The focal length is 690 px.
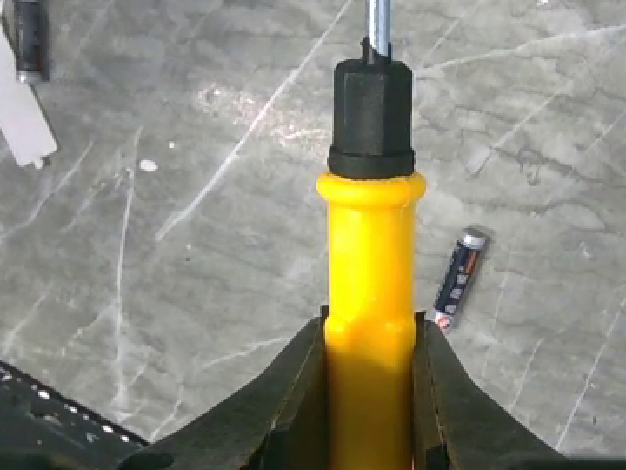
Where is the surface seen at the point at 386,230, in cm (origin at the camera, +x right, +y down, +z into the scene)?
(1.3, -0.1, 11.6)

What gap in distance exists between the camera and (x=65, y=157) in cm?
31.7

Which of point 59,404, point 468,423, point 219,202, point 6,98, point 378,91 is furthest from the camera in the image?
point 59,404

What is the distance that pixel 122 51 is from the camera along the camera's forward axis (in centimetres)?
29.1

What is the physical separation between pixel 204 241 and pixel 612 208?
167 mm

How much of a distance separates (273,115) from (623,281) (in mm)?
146

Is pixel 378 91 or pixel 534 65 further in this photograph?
pixel 534 65

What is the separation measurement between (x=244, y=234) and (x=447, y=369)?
190 millimetres

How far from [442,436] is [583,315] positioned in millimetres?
182

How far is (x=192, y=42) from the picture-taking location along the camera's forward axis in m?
0.278

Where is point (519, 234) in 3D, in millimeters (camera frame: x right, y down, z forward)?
(76, 0, 247)

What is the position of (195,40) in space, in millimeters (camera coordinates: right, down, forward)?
(-45, -76, 277)

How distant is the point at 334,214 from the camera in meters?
0.120

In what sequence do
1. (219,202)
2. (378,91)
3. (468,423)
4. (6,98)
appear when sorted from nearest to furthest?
(468,423)
(378,91)
(219,202)
(6,98)

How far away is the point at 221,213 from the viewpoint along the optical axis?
29.3cm

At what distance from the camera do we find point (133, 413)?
1.124ft

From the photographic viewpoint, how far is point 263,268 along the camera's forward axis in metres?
0.293

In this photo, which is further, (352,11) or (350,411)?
(352,11)

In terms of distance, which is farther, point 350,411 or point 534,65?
point 534,65

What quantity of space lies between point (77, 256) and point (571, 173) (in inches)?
8.77

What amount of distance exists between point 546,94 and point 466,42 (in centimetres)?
3.4

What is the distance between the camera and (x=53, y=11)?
30.0 centimetres

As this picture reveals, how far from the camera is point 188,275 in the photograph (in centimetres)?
30.8
